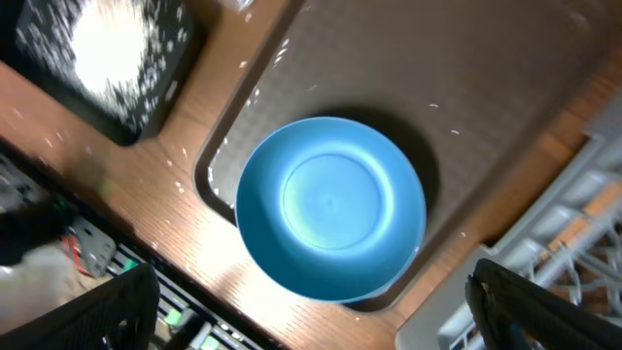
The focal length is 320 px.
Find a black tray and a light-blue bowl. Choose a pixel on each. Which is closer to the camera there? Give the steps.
Black tray: pixel (454, 73), depth ~ 33.5 cm
Light-blue bowl: pixel (331, 203), depth ~ 37.8 cm
Comparison: 33.5 < 37.8
Closer to the camera: black tray
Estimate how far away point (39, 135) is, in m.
0.456
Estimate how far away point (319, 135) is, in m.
0.351
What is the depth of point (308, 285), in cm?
35.6
